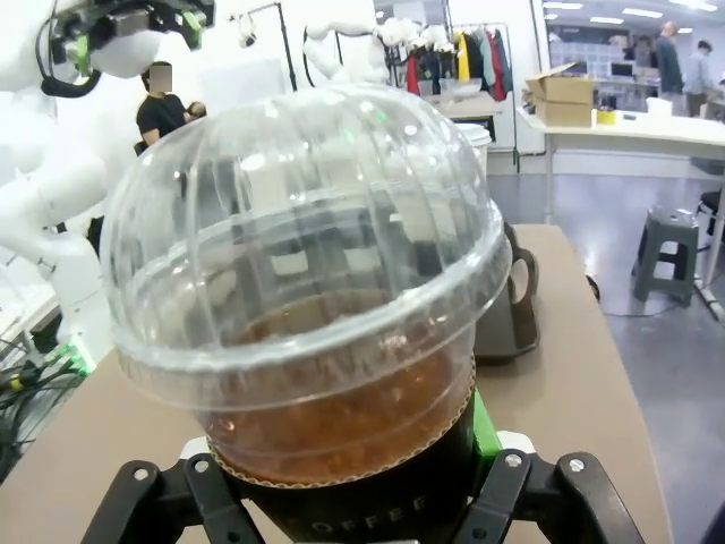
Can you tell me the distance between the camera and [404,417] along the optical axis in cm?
8.1

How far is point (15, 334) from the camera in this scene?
75.2cm

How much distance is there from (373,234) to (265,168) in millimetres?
25

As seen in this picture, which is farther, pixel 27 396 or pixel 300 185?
pixel 27 396

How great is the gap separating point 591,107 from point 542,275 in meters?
1.162

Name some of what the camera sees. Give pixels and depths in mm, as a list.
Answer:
- dome lid [306,227]: 76 mm

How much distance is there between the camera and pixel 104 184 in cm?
60.4

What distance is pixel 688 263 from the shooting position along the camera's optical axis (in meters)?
1.544

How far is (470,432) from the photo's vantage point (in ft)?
0.321

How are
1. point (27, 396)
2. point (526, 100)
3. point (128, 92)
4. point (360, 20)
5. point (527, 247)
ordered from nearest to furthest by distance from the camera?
point (527, 247)
point (27, 396)
point (526, 100)
point (360, 20)
point (128, 92)

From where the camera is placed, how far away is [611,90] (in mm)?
4062

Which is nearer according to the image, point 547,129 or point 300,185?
point 300,185

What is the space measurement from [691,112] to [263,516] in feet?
18.807

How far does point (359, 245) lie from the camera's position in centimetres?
7.6

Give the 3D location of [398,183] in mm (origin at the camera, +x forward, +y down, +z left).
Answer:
(78, -19, -7)

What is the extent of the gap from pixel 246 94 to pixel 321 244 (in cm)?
231.4

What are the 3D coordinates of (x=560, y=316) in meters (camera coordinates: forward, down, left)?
(0.394, 0.036, -0.205)

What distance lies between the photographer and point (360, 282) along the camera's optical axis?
75 millimetres
